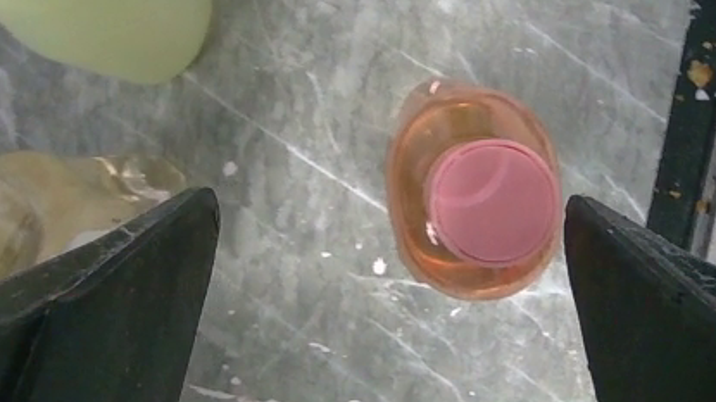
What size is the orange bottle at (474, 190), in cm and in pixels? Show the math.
True size ≈ 6.2 cm
Endpoints: (474, 87), (474, 299)
Apparent size = 299 - 87 = 212 px
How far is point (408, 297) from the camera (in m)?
0.358
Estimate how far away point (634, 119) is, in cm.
36.3
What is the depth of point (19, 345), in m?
0.075
